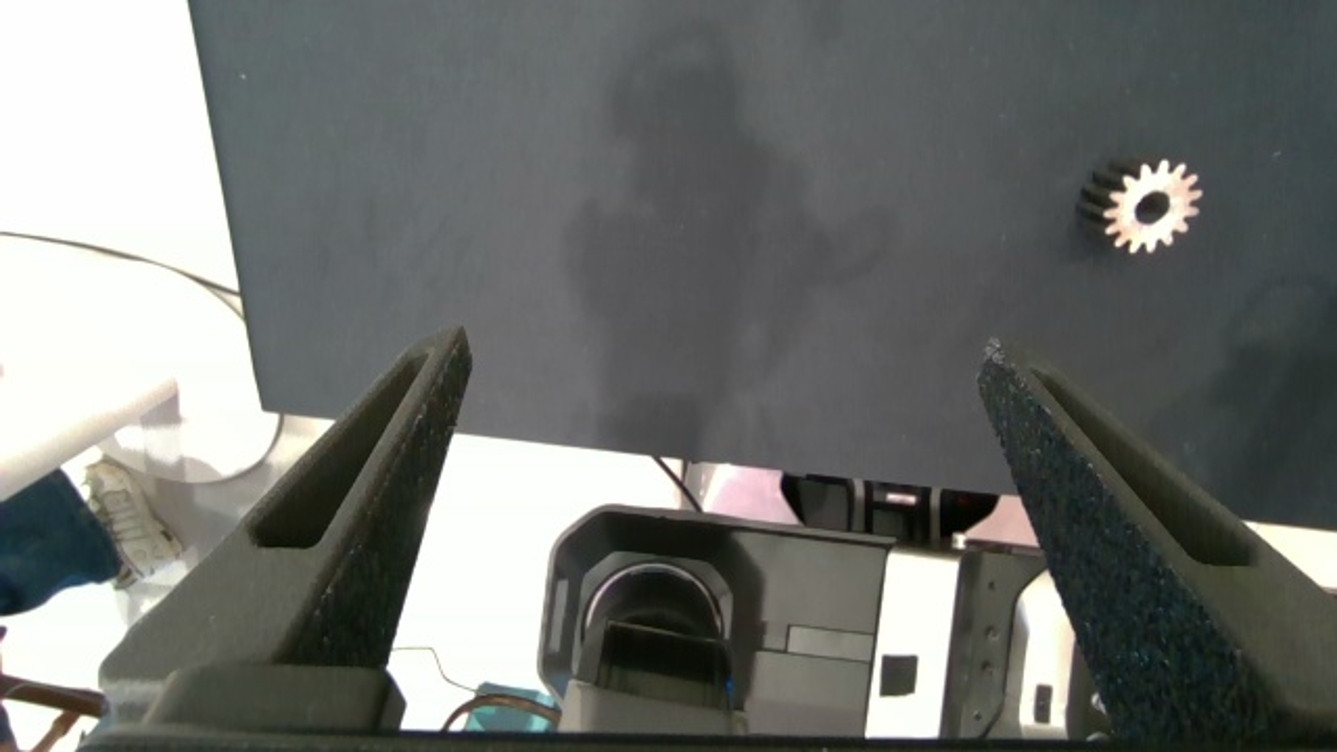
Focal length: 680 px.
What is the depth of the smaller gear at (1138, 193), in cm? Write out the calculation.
True span: about 4.1 cm
Opposite edges: (1137, 160), (1141, 250)
Span in pixels = sqrt((1141 - 1137)^2 + (250 - 160)^2) = 90 px
Distance from the camera = focal length * true span / span in pixels = 680 * 4.1 / 90 = 31.0 cm
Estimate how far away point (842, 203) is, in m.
0.337
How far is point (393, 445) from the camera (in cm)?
9.1
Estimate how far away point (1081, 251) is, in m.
0.342
